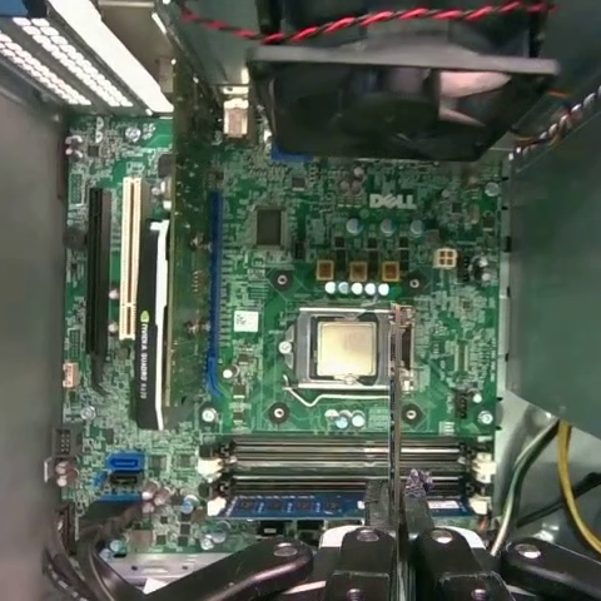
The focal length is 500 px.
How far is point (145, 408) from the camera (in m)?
0.21
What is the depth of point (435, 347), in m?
0.28
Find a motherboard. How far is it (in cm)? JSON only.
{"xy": [242, 276], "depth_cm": 27.9}
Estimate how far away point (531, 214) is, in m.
0.26
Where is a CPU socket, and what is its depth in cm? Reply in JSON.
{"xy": [342, 344], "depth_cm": 27.7}
